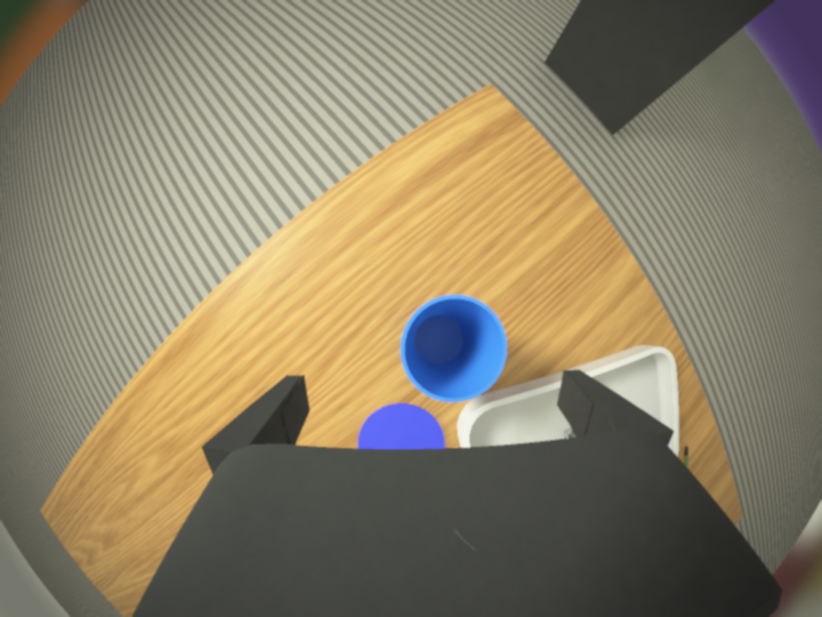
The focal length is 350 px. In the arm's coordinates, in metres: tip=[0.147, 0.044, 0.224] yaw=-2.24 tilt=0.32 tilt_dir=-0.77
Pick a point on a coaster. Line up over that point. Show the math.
Coaster: pixel (401, 429)
Where the gripper would land: (414, 347)
Offset right in the image ≈ -0.013 m
Offset up in the image ≈ -0.089 m
Image right, in the arm's axes = (cos(yaw), sin(yaw)) = (cos(-2.24), sin(-2.24)) = (-0.620, -0.784)
Image up, in the arm's axes = (-sin(yaw), cos(yaw)) = (0.784, -0.620)
Move = offset right · image right + offset up · image up = -0.013 · (-0.620, -0.784) + (-0.089) · (0.784, -0.620) = (-0.062, 0.065) m
New position = tip + move = (0.147, 0.044) + (-0.062, 0.065) = (0.085, 0.109) m
Length of the move = √((-0.062)² + 0.065²) = 0.090 m
Lined up to begin with (within 0.02 m)? 0.090 ≥ 0.02, so no
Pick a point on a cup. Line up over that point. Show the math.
Cup: pixel (453, 347)
Where the gripper would land: (414, 347)
Offset right in the image ≈ 0.042 m
Offset up in the image ≈ -0.002 m
Image right, in the arm's axes = (cos(yaw), sin(yaw)) = (cos(-2.24), sin(-2.24)) = (-0.620, -0.784)
Image up, in the arm's axes = (-sin(yaw), cos(yaw)) = (0.784, -0.620)
Move = offset right · image right + offset up · image up = 0.042 · (-0.620, -0.784) + (-0.002) · (0.784, -0.620) = (-0.028, -0.032) m
New position = tip + move = (0.147, 0.044) + (-0.028, -0.032) = (0.119, 0.012) m
Length of the move = √((-0.028)² + (-0.032)²) = 0.043 m
Lined up to begin with (within 0.02 m)? 0.043 ≥ 0.02, so no
